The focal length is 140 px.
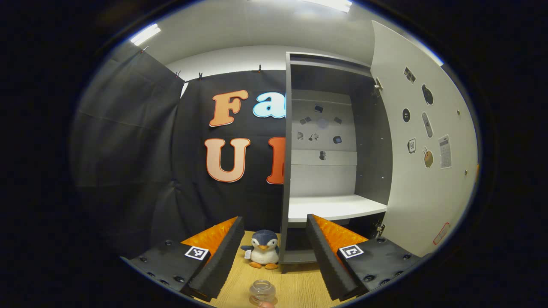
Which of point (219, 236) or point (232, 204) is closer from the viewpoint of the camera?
point (219, 236)

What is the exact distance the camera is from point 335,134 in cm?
61.1

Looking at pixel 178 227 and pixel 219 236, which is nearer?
pixel 219 236

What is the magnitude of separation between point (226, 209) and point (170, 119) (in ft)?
2.737

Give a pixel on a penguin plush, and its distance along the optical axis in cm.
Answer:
[263, 256], 39.1 cm

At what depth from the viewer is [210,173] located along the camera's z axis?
0.798 m

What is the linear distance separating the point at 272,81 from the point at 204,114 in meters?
0.572

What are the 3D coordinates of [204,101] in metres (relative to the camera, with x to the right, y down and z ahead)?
(-0.514, -0.473, 0.864)

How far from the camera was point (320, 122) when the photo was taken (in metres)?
0.625

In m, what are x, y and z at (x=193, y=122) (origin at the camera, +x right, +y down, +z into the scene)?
(-0.572, -0.280, 0.842)

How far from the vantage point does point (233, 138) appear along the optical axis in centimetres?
81.6

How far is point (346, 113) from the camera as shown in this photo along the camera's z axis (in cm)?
62.0

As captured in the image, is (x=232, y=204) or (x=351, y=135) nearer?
(x=351, y=135)

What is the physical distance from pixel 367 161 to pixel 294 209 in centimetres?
38.5

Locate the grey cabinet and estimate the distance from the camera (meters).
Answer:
(329, 128), 0.618 meters

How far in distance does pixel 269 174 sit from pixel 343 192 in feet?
1.361

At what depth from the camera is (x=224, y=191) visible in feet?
2.560

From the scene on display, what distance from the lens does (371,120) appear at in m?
0.444

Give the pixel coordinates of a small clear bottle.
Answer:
[261,292]

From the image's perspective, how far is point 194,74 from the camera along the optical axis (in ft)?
2.953

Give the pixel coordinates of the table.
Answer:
[299,286]
